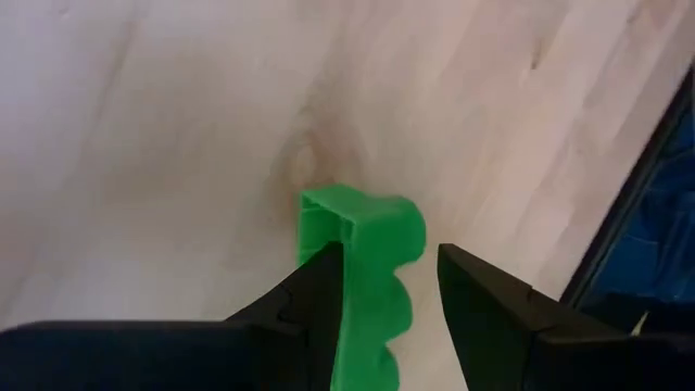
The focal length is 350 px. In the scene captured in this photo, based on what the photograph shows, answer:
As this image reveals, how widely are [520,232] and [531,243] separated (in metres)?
0.02

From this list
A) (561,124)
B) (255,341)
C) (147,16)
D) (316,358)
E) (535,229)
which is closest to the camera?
(255,341)

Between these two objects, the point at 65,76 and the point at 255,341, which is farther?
the point at 65,76

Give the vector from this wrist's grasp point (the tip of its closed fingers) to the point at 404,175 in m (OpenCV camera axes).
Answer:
(0.012, -0.029, 0.038)

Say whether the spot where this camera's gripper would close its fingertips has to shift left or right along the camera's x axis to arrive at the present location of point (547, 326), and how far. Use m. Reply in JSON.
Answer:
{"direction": "right", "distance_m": 0.023}

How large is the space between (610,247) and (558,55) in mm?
162

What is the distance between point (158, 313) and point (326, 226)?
62mm

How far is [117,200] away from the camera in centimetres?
9.9

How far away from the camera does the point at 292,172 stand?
122 mm

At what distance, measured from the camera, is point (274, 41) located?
10.6 cm

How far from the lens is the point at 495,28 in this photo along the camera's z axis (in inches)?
5.76

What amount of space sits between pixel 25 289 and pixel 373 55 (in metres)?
0.12

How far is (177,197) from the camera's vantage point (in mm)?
106

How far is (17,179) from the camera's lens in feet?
0.28

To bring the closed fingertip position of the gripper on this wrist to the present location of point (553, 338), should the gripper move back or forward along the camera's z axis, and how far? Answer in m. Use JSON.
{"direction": "back", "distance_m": 0.055}

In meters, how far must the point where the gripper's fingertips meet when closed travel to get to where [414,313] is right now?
0.08

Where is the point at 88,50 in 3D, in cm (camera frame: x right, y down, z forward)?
(-6.4, -3.7, 8.5)

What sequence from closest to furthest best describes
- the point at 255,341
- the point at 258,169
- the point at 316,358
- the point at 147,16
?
the point at 255,341
the point at 316,358
the point at 147,16
the point at 258,169

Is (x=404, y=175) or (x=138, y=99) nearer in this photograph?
(x=138, y=99)

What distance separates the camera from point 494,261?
19.9 cm

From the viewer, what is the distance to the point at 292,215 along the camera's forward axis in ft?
0.42

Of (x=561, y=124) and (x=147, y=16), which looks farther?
(x=561, y=124)

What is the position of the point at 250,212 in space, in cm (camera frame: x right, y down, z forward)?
(-3.4, 0.4, 11.9)

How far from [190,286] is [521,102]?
6.46 inches

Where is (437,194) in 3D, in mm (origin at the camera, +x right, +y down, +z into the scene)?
(39, -2, 160)

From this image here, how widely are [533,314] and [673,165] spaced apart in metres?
0.28

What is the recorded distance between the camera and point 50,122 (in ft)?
0.28
